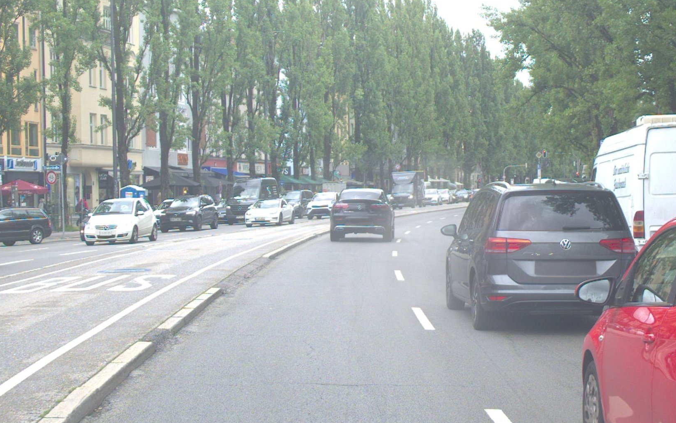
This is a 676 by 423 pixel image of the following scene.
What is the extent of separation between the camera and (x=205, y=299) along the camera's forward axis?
1851cm

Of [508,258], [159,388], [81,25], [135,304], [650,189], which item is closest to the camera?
[159,388]

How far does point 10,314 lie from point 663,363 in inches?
445

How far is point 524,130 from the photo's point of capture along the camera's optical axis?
6609cm

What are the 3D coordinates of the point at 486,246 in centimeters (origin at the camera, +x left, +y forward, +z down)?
(-163, 1556, 38)

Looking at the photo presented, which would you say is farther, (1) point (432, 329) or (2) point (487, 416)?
(1) point (432, 329)

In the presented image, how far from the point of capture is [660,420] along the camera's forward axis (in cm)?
639

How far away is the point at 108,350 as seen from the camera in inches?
490

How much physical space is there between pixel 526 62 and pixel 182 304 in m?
46.5

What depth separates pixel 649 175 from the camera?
2065 centimetres

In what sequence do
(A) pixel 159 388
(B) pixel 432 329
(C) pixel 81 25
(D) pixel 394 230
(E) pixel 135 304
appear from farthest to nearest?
(C) pixel 81 25 → (D) pixel 394 230 → (E) pixel 135 304 → (B) pixel 432 329 → (A) pixel 159 388

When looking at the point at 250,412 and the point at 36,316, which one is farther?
the point at 36,316

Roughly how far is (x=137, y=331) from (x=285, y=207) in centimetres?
5855

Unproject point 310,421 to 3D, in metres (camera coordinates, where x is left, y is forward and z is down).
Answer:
(0.18, 9.21, 1.35)

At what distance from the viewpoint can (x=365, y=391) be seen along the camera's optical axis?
10622mm

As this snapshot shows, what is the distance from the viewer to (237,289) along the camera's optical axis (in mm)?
21180

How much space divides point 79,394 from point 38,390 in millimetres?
406

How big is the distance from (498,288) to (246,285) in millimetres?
8100

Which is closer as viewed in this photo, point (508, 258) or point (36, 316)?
point (508, 258)

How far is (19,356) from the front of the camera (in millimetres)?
12077

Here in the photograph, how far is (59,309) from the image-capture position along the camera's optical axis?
672 inches

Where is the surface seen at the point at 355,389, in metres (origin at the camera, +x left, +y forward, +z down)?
(-0.13, 10.69, 1.33)

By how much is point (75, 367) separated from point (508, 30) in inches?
2061
